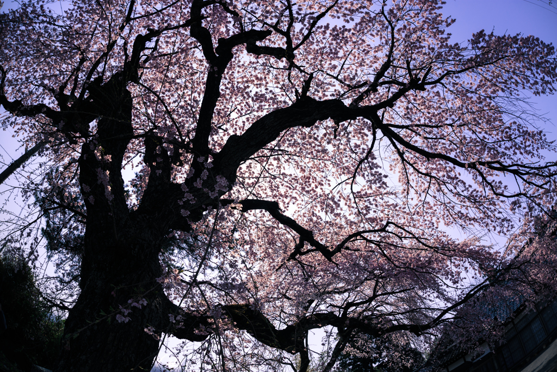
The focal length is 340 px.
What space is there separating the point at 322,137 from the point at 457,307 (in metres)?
7.68

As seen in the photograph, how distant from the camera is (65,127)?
514 centimetres

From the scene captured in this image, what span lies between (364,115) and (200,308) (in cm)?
415

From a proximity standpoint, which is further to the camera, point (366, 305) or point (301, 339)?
point (366, 305)

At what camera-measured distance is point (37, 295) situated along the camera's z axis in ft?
15.0

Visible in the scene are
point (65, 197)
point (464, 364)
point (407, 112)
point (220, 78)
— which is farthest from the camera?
point (464, 364)

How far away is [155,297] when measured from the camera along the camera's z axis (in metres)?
4.13

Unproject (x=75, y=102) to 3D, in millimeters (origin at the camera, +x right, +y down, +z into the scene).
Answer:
(-2904, -1193, 4883)

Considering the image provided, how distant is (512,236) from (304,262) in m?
5.81

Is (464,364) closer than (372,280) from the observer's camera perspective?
No

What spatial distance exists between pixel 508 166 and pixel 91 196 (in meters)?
7.18

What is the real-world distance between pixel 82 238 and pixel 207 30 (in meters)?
4.64

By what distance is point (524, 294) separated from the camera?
10.5 m

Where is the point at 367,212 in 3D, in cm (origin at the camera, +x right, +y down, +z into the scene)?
(255, 76, 971)

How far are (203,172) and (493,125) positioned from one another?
671 centimetres

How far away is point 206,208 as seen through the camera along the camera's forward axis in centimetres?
555

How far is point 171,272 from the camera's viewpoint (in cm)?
347

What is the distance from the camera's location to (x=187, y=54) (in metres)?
8.39

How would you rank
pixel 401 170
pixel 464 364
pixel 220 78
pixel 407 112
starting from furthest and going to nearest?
1. pixel 464 364
2. pixel 401 170
3. pixel 407 112
4. pixel 220 78

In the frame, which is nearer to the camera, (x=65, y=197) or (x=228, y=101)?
(x=65, y=197)

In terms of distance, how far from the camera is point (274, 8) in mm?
7012

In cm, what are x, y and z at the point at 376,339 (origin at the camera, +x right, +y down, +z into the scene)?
(450, 701, 1562)

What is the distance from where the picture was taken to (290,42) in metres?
5.98
